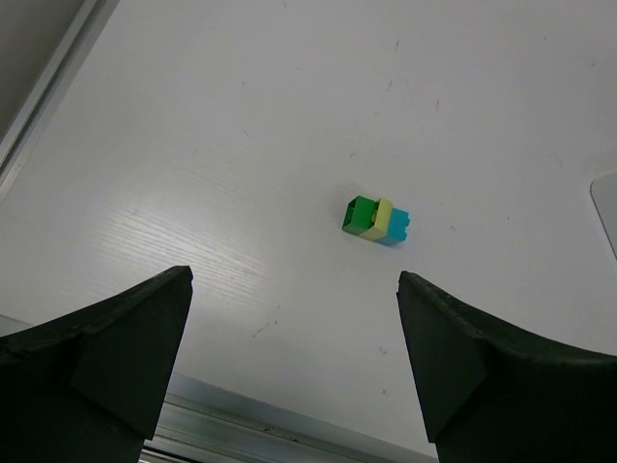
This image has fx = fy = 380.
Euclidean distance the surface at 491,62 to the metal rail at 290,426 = 49.2 cm
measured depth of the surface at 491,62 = 48.8 cm
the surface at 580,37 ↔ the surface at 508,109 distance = 17.8 cm
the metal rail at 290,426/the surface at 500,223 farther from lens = the surface at 500,223
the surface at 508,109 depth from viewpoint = 48.0 cm
